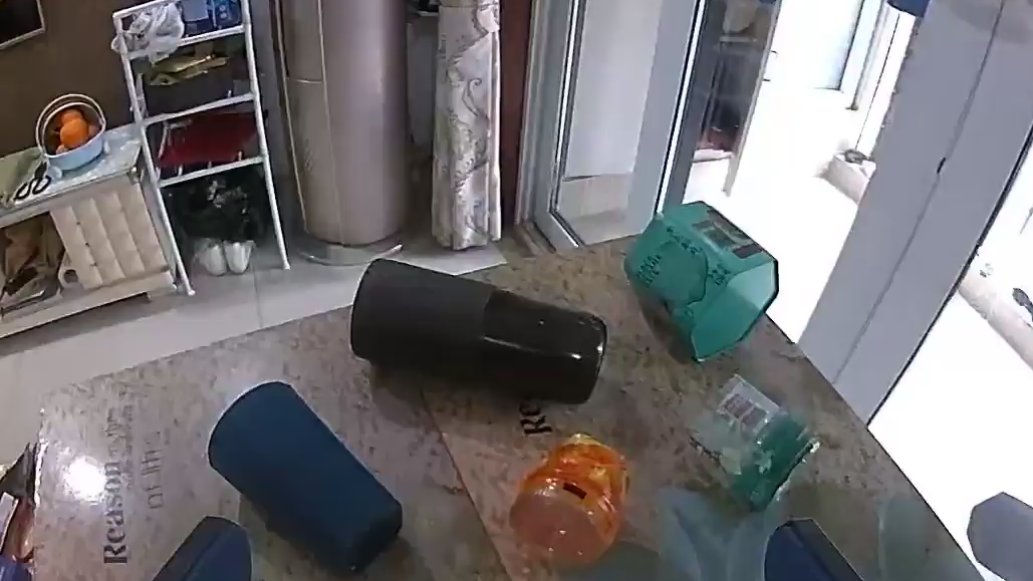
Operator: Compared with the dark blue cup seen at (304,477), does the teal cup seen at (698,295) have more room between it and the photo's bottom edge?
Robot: Yes.
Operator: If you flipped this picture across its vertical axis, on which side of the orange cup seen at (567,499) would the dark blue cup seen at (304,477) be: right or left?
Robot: Right.
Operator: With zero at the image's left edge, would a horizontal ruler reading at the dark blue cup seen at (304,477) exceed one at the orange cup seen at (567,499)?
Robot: No.
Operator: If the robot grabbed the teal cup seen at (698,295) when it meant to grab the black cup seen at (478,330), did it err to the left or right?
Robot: Right.
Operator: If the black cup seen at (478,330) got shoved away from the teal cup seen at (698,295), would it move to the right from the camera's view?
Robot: No.
